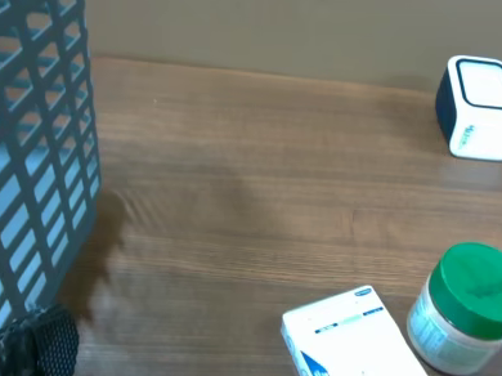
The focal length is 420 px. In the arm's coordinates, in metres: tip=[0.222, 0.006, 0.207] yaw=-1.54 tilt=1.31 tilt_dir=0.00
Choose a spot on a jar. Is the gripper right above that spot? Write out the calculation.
Jar: at (479, 282)
Going straight down, the gripper lands: below the picture
Error right in the picture ≈ 0.145 m
Error up in the picture ≈ 0.120 m
Picture right, in the arm's axes = (cos(yaw), sin(yaw)) = (cos(-1.54), sin(-1.54)) = (0.031, -1.000)
Picture up, in the arm's axes = (-sin(yaw), cos(yaw)) = (1.000, 0.031)
Move = error right * picture right + error up * picture up = 0.145 * (0.031, -1.000) + 0.120 * (1.000, 0.031) = (0.124, -0.141) m
New position = tip + move = (0.222, 0.006) + (0.124, -0.141) = (0.346, -0.135) m
Distance to move = sqrt(0.124^2 + (-0.141)^2) = 0.188 m
Lined up (within 0.02 m)? 0.188 >= 0.02, so no
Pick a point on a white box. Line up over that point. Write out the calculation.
White box: at (359, 367)
Going straight down, the gripper lands: below the picture
Error right in the picture ≈ 0.070 m
Error up in the picture ≈ 0.084 m
Picture right, in the arm's axes = (cos(yaw), sin(yaw)) = (cos(-1.54), sin(-1.54)) = (0.031, -1.000)
Picture up, in the arm's axes = (-sin(yaw), cos(yaw)) = (1.000, 0.031)
Move = error right * picture right + error up * picture up = 0.070 * (0.031, -1.000) + 0.084 * (1.000, 0.031) = (0.086, -0.067) m
New position = tip + move = (0.222, 0.006) + (0.086, -0.067) = (0.308, -0.061) m
Distance to move = sqrt(0.086^2 + (-0.067)^2) = 0.109 m
Lined up before moving (within 0.02 m)? 0.109 >= 0.02, so no
